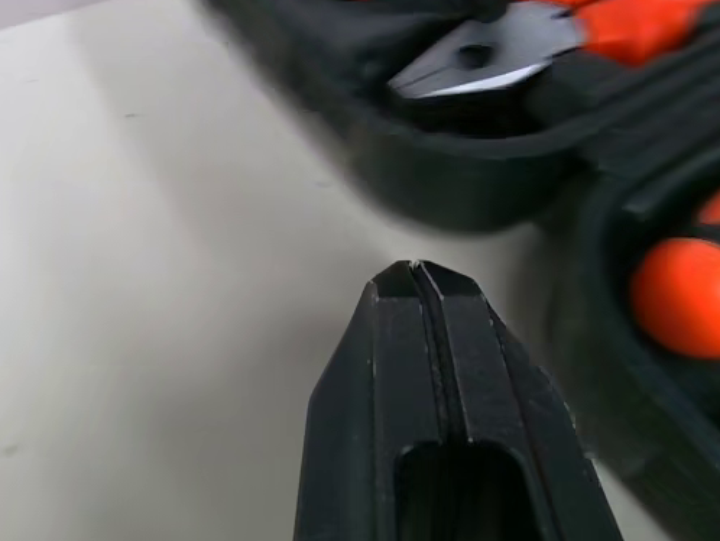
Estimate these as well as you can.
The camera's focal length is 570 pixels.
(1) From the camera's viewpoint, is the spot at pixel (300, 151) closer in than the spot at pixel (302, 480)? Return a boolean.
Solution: false
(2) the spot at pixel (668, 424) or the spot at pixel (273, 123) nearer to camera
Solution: spot at pixel (668, 424)
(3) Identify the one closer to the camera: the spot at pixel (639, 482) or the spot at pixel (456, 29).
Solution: spot at pixel (639, 482)
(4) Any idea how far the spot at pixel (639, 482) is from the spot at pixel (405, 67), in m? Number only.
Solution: 0.086
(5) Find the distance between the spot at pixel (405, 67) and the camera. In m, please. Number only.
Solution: 0.115
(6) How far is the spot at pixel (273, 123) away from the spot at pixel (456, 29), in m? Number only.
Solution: 0.045
